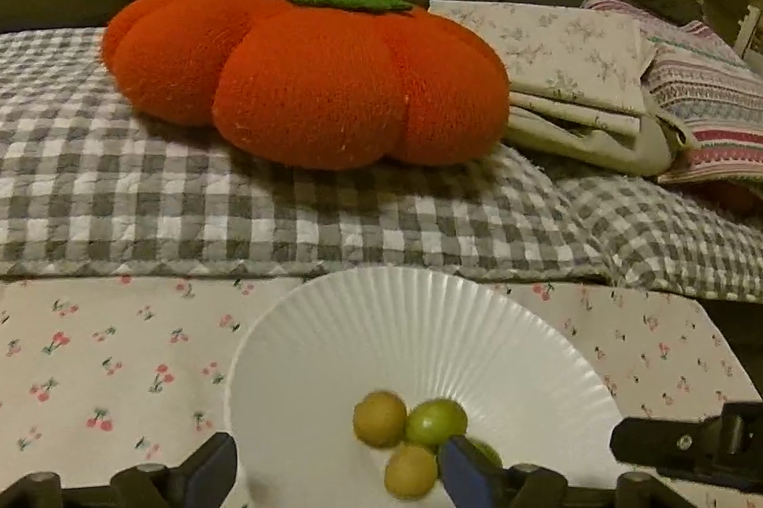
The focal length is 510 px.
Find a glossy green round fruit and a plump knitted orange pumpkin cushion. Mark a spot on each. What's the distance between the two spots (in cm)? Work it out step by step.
Glossy green round fruit: pixel (435, 422), depth ≈ 25.2 cm
Plump knitted orange pumpkin cushion: pixel (306, 73), depth ≈ 29.4 cm
Gap in the image plane ≈ 22.3 cm
Depth gap = 29.4 - 25.2 = 4.2 cm
Total distance = √(gap in the image plane² + depth gap²) = √(22.3² + 4.2²) = 22.7 cm
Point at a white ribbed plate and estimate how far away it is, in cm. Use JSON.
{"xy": [414, 311], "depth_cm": 30.9}
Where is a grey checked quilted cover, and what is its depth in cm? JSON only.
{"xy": [7, 175], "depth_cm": 29.2}
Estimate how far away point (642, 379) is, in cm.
34.8
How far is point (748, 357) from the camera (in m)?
0.636
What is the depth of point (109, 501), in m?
0.088
